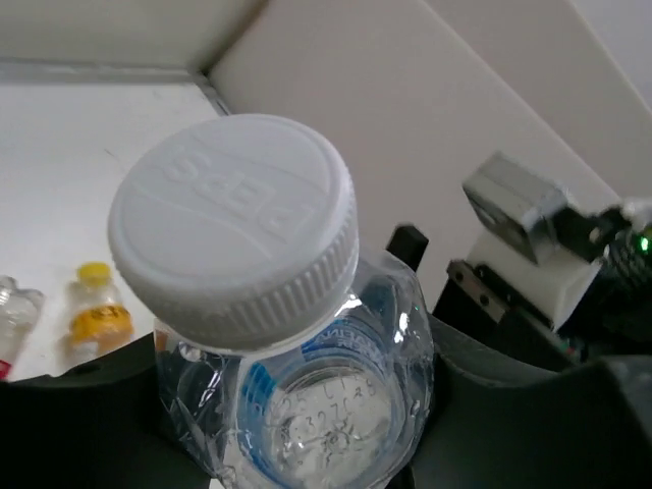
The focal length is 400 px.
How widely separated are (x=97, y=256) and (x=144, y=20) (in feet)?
1.315

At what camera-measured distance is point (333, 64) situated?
722 millimetres

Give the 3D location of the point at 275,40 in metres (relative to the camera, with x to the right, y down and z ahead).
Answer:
(-0.101, -0.399, 0.752)

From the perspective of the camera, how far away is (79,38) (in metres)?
0.574

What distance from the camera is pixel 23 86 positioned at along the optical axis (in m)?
0.501

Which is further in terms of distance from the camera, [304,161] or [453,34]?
[453,34]

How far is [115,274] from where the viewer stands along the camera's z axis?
0.468 m

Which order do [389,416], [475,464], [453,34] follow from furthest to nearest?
[453,34]
[389,416]
[475,464]

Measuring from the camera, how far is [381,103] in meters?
0.708

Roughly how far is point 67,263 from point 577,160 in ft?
2.294

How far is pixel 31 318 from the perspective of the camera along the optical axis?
381 mm

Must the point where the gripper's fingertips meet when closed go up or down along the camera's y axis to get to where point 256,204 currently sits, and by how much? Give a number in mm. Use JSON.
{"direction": "up", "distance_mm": 24}

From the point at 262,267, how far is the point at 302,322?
0.042ft

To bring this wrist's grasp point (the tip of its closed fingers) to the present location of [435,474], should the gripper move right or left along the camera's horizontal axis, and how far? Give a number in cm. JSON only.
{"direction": "right", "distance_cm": 2.8}

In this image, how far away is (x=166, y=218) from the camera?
6.5 cm

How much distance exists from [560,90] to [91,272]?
2.143ft

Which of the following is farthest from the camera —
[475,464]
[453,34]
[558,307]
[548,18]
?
[453,34]

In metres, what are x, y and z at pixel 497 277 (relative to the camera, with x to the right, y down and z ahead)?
(0.086, 0.014, 0.203)

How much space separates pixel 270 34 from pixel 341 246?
80.7 centimetres

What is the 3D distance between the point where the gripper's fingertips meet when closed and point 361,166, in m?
0.639

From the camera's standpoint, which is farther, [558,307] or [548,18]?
[548,18]

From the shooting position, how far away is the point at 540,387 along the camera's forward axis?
0.138ft

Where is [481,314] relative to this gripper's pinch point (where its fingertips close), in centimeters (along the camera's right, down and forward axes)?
(8.8, 1.8, 6.6)

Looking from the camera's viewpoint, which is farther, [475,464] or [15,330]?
[15,330]

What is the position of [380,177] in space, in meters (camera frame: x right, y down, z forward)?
(0.097, -0.136, 0.751)

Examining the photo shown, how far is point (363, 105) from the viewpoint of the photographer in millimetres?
723
